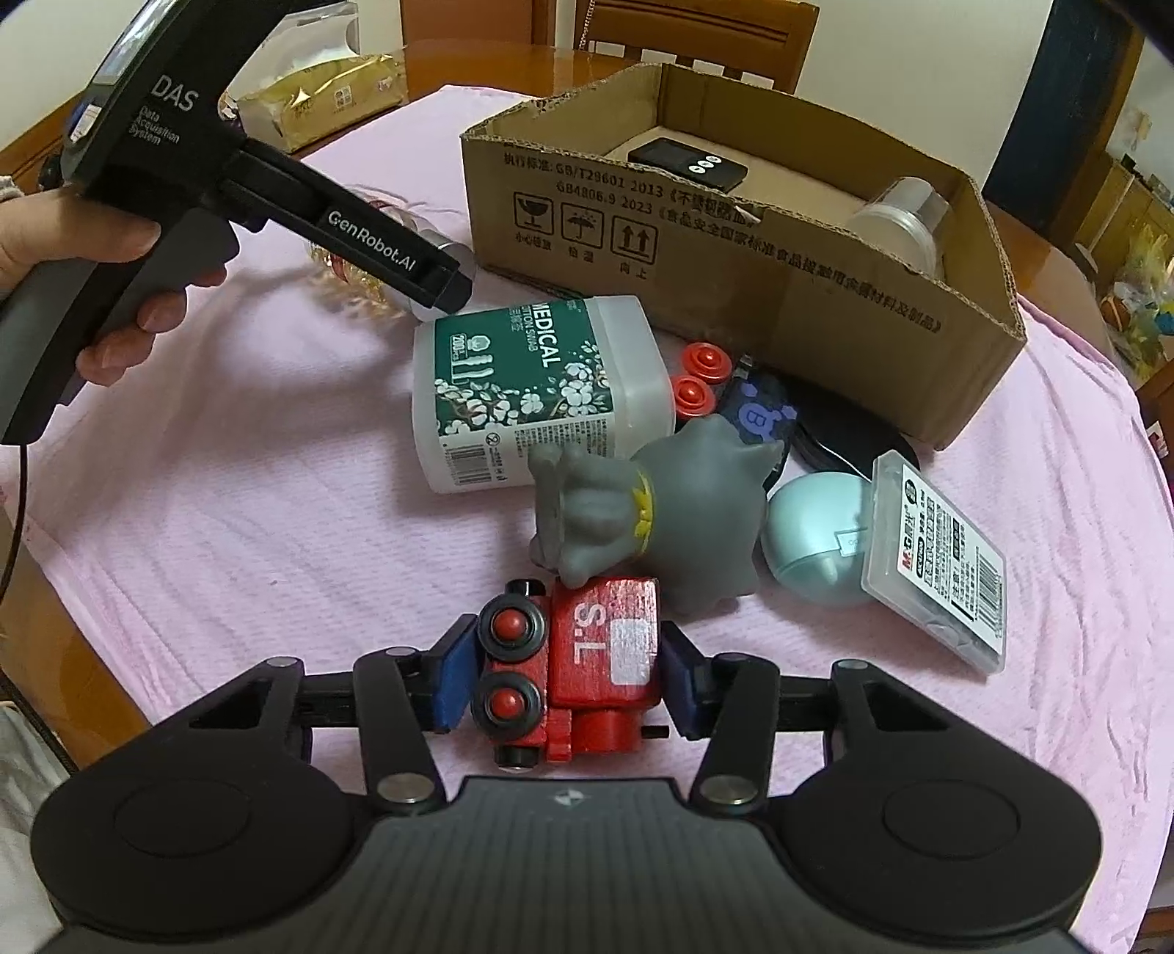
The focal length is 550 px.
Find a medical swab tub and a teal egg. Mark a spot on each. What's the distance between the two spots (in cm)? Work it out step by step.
Medical swab tub: pixel (529, 390), depth ~ 16.6 cm
Teal egg: pixel (815, 544), depth ~ 16.6 cm
Offset across the image ~ 10.5 cm
Depth offset = 16.6 - 16.6 = 0.0 cm
Distance = sqrt(offset across the image**2 + depth offset**2) = sqrt(10.5**2 + 0.0**2) = 10.5 cm
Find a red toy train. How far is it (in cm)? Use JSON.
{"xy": [580, 661], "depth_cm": 12.5}
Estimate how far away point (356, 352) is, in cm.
22.8
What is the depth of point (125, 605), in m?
0.162
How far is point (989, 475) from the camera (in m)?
0.208
